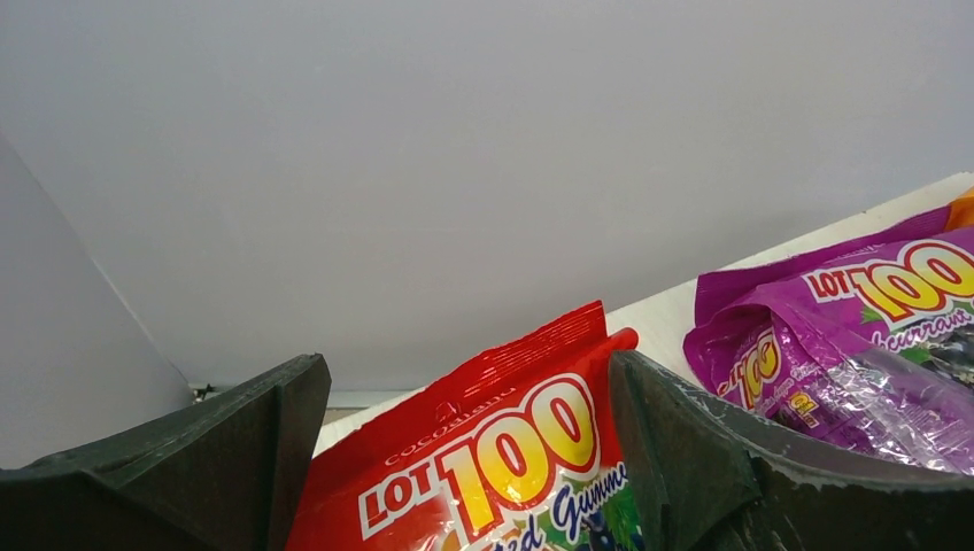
- the red bag at (505, 459) left-right relation to gripper: right
- end effector tip to the purple bag at (850, 344) distance: 12.0cm
- the red bag at (505, 459) observed depth: 13.1cm
